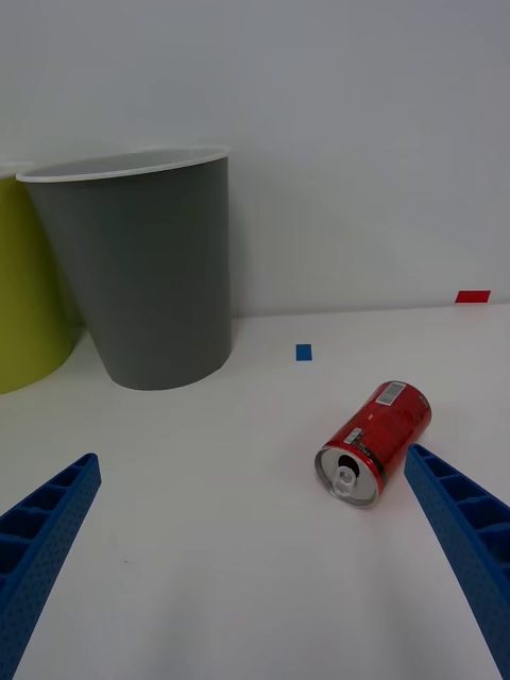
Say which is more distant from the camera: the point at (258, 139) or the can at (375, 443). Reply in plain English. Probably the point at (258, 139).
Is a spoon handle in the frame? Nope
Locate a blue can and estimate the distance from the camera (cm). I'd need a view that shows the blue can, and this one doesn't.
